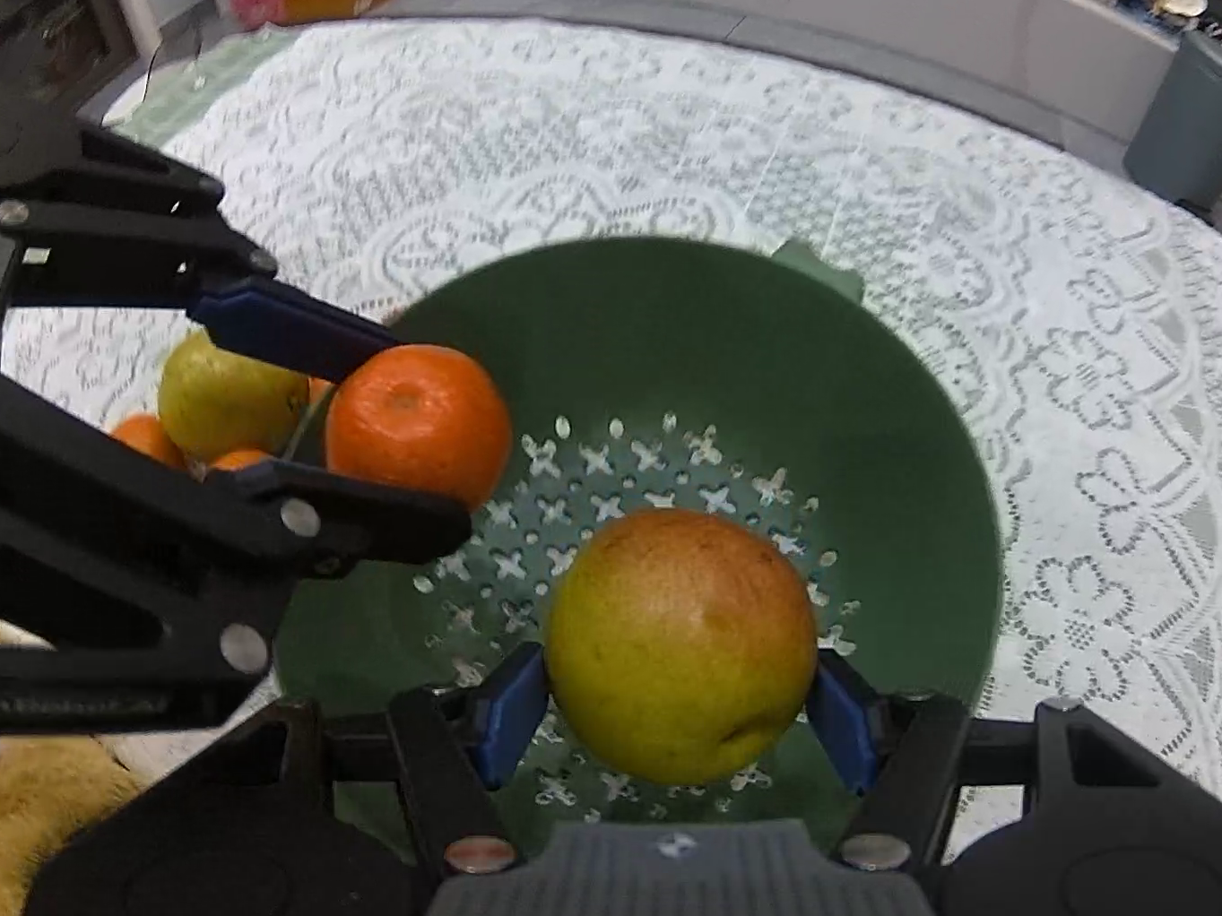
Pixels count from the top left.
**Question:** With y measured upward from the image's bottom edge, is the y of the yellow fruit at column 681, row 643 less than the y of the green colander? Answer in JSON.
**Answer:** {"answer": "yes"}

**Question:** Suppose a depth sensor's output is colored so far things are bright and near things are dark. Which of the green colander or the yellow fruit at column 681, row 643 shows up brighter? Answer in JSON.
**Answer:** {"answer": "the green colander"}

**Question:** In a depth image where larger numbers mean farther from the camera, which would have the smaller value, the green colander or the yellow fruit at column 681, row 643? Answer in JSON.
**Answer:** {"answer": "the yellow fruit"}

**Question:** In top-left-origin pixel coordinates, would checking whether the y of the yellow fruit at column 681, row 643 is below the y of the green colander numerically return true? Answer in JSON.
**Answer:** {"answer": "no"}

